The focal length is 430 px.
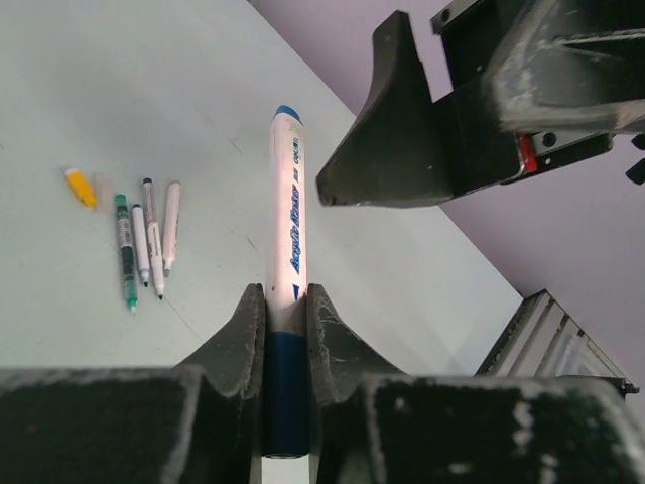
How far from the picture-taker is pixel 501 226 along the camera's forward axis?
677 millimetres

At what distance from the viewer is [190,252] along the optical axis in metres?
0.414

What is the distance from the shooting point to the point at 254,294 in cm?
12.8

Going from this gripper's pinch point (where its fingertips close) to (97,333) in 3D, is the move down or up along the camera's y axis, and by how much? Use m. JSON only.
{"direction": "down", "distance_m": 0.055}

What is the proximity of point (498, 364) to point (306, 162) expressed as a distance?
347mm

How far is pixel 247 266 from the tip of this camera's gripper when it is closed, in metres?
0.296

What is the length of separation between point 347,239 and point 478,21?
13.41 inches

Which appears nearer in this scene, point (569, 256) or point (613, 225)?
point (613, 225)

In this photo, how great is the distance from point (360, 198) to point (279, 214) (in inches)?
2.07

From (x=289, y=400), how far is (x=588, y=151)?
155 mm

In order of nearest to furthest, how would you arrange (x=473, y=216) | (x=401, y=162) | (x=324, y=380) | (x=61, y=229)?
(x=324, y=380)
(x=401, y=162)
(x=61, y=229)
(x=473, y=216)

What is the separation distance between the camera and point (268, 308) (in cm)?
12.1

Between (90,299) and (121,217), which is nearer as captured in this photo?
(90,299)

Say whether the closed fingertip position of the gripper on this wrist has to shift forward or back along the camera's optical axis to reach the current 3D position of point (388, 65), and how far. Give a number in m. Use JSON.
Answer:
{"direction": "forward", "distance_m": 0.061}

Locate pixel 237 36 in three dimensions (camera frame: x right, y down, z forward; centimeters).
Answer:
(-13.1, -31.4, 65.5)

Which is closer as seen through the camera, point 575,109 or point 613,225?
point 575,109

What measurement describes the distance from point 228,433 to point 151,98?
1.728ft

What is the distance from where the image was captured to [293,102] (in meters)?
0.633

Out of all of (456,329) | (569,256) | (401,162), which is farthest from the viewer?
(569,256)

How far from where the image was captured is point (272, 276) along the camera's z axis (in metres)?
0.126

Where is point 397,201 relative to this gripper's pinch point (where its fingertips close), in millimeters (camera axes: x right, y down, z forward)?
(44, -36, 42)

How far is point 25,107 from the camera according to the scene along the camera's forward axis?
410 millimetres

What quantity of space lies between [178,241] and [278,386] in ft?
1.108

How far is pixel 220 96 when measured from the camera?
560mm

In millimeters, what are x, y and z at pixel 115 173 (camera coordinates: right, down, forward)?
(-207, -68, 420)

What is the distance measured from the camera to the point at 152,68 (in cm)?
52.8

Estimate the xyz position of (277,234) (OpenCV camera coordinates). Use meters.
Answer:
(-0.014, -0.002, 0.133)
